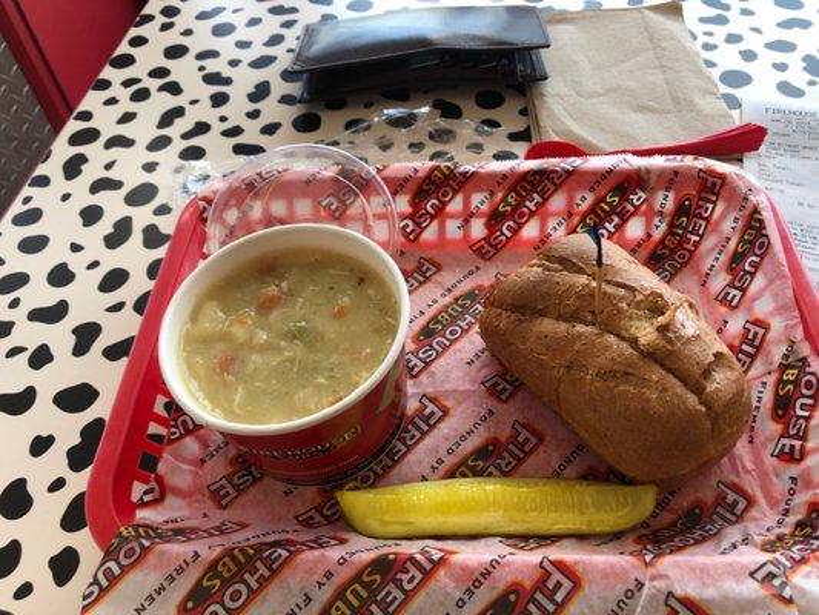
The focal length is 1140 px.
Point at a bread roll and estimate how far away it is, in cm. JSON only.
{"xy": [618, 362], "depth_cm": 46.9}
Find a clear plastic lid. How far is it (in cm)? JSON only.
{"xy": [303, 196], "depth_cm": 58.5}
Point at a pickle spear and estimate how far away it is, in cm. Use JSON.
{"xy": [495, 506], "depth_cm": 46.5}
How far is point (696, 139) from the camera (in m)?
0.608
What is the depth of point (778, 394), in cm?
49.3
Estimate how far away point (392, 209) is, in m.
0.575
